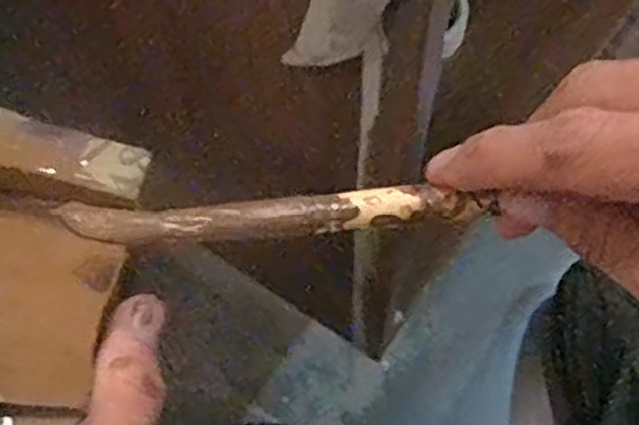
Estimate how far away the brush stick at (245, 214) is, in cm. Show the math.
Endpoints: (66, 228), (494, 205)
Real span ≈ 12.1 cm
Apparent span = √((494 - 66)² + (228 - 205)²) = 429 px
Focal length ≈ 790 px
Distance from the camera = focal length × real span / apparent span = 790 × 12.1 / 429 = 22.3 cm
